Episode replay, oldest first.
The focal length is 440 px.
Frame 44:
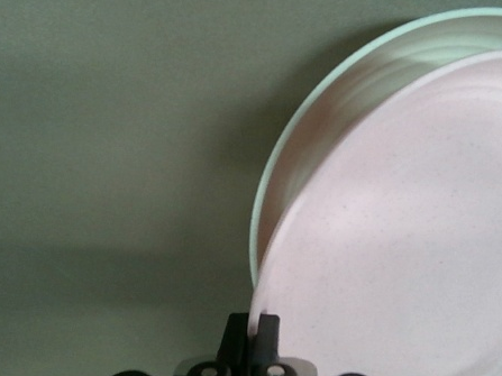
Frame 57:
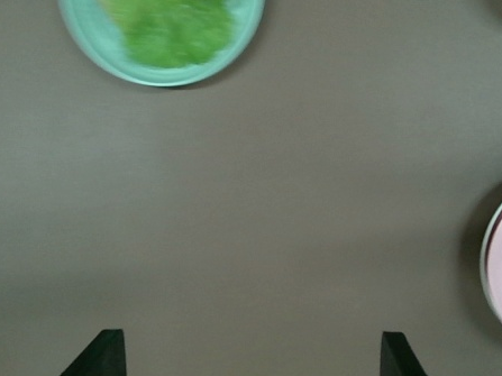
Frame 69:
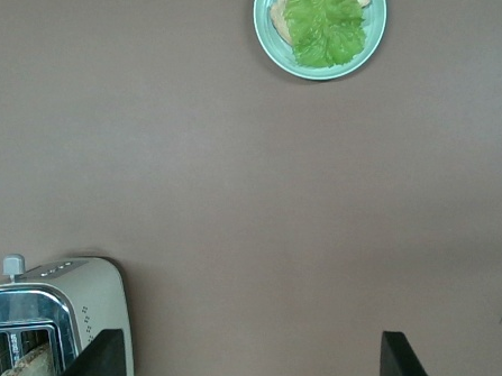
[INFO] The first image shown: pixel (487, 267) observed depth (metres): 0.200
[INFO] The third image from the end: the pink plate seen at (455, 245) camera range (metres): 0.194
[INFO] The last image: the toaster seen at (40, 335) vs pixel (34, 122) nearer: toaster seen at (40, 335)
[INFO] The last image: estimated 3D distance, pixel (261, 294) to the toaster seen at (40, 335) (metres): 0.317
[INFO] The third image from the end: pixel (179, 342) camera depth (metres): 0.226
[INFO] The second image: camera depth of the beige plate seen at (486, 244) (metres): 0.439
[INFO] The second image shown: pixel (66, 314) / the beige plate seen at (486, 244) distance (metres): 0.462
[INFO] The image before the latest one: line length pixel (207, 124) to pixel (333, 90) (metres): 0.139
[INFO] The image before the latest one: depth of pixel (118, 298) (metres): 0.489
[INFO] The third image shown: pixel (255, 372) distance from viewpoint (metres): 0.711
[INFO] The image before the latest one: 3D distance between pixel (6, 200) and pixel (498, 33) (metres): 0.559
